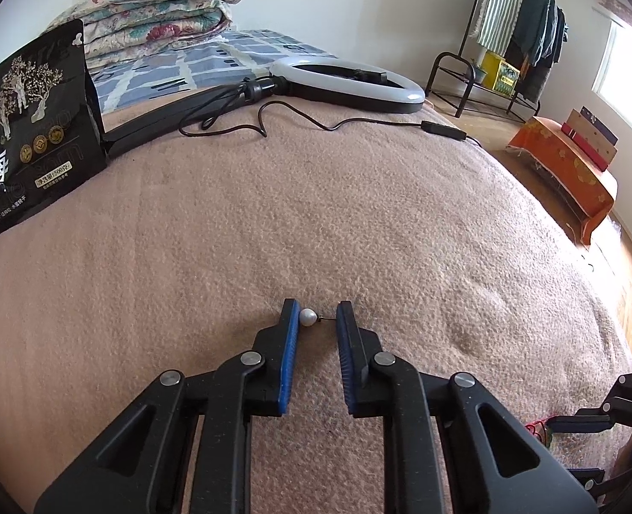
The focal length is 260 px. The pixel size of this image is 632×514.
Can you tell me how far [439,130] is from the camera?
289mm

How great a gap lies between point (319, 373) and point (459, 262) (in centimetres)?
11.9

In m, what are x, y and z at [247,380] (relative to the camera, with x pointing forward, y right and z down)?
(0.074, -0.021, 0.039)

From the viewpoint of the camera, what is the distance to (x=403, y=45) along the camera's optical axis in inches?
51.27

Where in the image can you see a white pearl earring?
(308, 316)

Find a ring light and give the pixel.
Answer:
(349, 80)

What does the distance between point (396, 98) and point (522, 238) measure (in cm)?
23.2

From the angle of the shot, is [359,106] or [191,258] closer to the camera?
[191,258]

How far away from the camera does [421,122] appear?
0.295 m

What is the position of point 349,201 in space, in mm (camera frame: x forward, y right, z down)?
(183, 24, -39)

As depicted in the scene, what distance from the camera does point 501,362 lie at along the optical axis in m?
0.120

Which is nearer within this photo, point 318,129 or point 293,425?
point 293,425

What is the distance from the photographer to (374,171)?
0.689 ft

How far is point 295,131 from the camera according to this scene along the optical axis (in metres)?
0.236

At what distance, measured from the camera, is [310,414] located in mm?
100

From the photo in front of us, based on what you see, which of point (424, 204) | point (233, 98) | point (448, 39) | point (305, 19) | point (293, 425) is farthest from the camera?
point (448, 39)

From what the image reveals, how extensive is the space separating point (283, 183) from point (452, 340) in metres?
0.152

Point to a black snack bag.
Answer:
(28, 134)

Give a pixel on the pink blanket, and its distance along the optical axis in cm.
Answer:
(315, 228), 16.3 cm

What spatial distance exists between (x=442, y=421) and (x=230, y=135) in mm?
256

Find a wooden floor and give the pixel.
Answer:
(631, 297)

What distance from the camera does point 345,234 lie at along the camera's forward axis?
0.164 m
